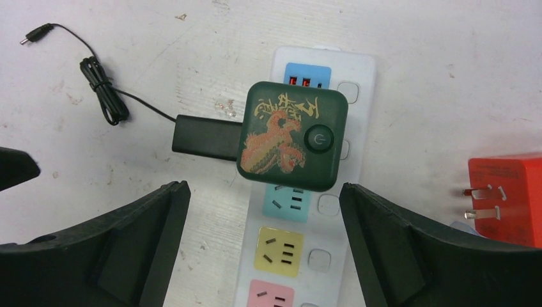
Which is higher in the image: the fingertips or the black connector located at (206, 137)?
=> the black connector located at (206, 137)
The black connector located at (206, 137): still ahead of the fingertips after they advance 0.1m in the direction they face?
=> no
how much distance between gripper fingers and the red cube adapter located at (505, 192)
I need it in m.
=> 0.160m
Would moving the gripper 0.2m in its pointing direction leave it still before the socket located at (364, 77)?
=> no
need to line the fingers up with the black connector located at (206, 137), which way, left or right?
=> left
